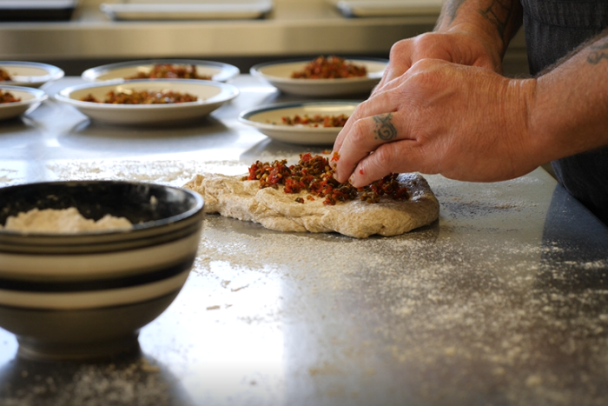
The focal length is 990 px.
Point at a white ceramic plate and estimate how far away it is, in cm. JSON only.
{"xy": [150, 112], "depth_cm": 102.4}
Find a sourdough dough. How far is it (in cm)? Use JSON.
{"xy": [314, 209], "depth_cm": 73.3}
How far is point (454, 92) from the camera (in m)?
0.687
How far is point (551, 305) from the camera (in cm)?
60.3
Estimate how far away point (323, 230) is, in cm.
72.3
